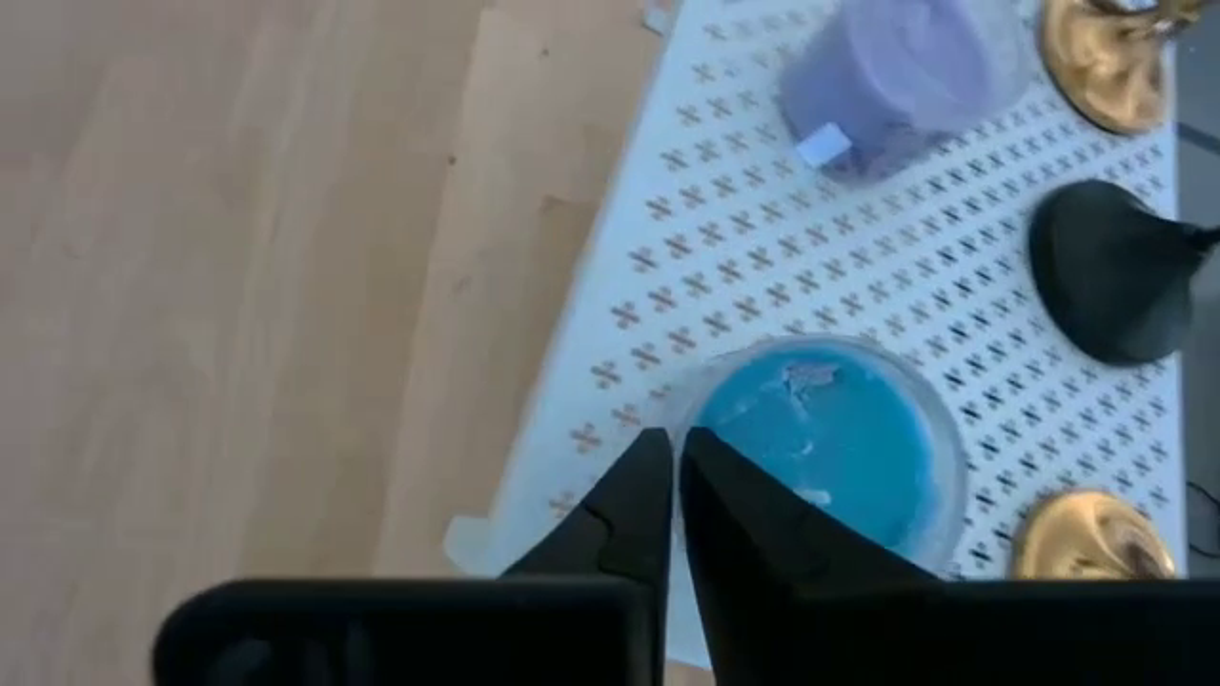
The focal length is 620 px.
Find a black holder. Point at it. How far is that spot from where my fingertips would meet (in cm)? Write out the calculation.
Where the fingertips would meet: at (673, 452), depth: about 10.9 cm
Black holder: at (1116, 258), depth: about 19.7 cm
Forward = object depth - fingertip depth = 19.7 - 10.9 = 8.8 cm
Right of the fingertips: about 15.1 cm
Down from the fingertips: about -4.7 cm
Straight-line distance = sqrt(forward^2 + right^2 + down^2) = sqrt(8.8^2 + 15.1^2 + (-4.7)^2) = 18.1 cm
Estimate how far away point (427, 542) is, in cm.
25.0
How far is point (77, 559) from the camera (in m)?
0.211
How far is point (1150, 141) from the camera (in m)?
0.245
